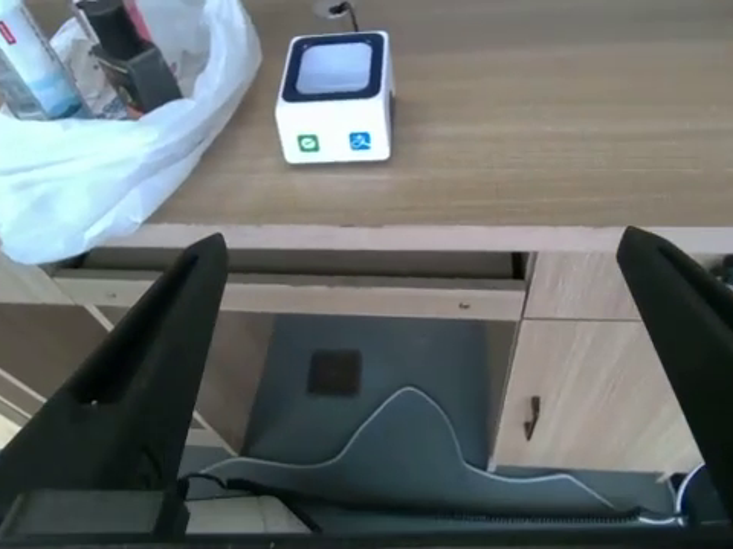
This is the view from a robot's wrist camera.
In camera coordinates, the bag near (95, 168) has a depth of 39 cm.
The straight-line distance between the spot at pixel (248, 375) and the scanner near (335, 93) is 79 cm.
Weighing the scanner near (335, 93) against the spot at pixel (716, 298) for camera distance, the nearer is the spot at pixel (716, 298).
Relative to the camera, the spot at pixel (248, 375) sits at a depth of 109 cm.
